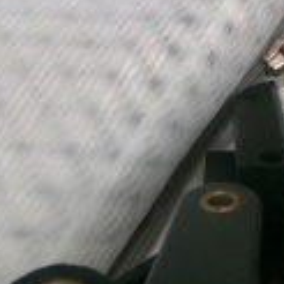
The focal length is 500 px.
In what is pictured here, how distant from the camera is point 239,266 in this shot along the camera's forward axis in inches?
2.41

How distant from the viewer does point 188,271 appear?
6.2 cm

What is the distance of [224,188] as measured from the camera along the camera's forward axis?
3.11 inches

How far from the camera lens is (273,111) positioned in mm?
101
